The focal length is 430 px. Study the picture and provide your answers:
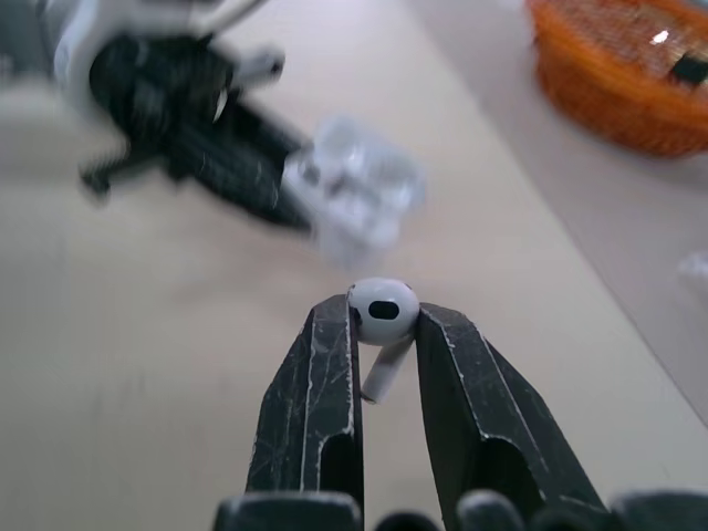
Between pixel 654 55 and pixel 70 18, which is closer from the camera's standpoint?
pixel 70 18

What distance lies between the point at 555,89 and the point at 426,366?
40.0 centimetres

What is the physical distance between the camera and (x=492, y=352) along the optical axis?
74mm

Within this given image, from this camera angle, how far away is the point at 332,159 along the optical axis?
16.8cm

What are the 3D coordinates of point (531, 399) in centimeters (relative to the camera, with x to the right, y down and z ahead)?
(2.6, 2.0, 6.4)

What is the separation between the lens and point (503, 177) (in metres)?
0.343

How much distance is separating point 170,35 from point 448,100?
0.277m

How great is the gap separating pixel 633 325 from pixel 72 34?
1.079 ft

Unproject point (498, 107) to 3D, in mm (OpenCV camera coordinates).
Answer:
(134, -151, 406)

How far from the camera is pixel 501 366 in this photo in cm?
7.0

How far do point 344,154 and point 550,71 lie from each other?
0.317 meters

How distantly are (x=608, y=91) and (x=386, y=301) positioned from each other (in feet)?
1.174

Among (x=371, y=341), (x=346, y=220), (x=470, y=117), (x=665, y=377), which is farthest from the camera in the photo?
(x=470, y=117)

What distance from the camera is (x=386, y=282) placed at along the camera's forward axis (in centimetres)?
9.5

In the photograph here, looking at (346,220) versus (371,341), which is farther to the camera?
(346,220)

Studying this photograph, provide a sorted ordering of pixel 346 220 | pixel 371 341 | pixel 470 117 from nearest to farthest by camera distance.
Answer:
pixel 371 341 → pixel 346 220 → pixel 470 117

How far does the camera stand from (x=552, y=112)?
0.419m

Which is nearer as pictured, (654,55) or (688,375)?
(688,375)

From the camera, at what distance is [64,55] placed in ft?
0.556

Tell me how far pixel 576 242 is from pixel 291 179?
0.779 feet

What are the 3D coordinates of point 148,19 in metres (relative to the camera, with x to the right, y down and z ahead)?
(-0.086, -0.104, 0.178)

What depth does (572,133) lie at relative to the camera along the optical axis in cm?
40.4

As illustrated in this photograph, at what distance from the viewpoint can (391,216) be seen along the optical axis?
0.167 meters
